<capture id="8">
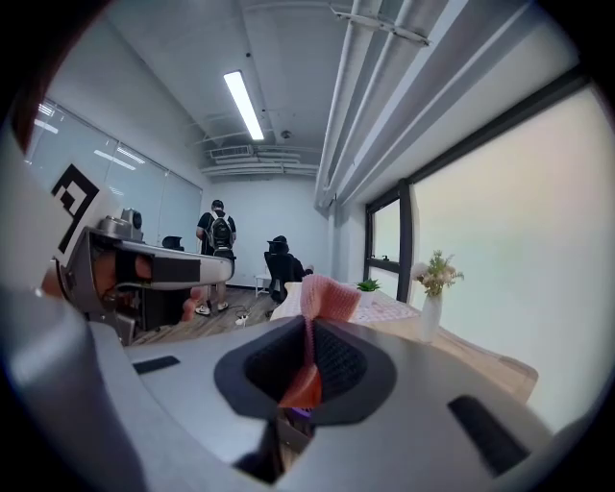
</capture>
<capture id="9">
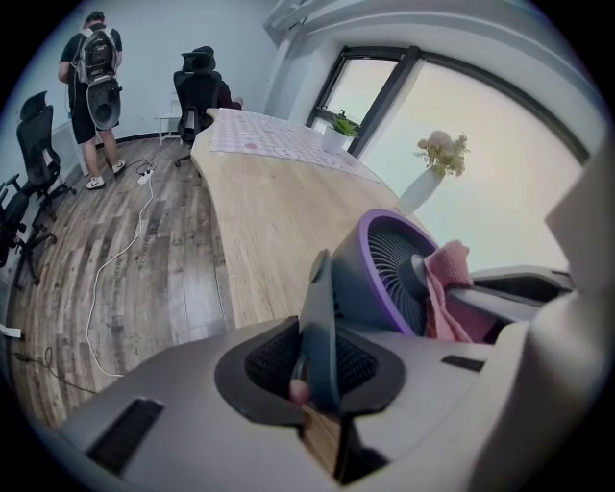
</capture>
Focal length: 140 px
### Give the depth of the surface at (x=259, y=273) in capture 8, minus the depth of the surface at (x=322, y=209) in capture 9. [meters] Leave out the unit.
2.97

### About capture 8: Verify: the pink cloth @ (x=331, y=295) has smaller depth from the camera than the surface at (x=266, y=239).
yep

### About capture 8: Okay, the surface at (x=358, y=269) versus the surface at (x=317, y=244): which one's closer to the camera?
surface at (x=358, y=269)

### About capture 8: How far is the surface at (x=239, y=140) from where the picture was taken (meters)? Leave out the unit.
2.59

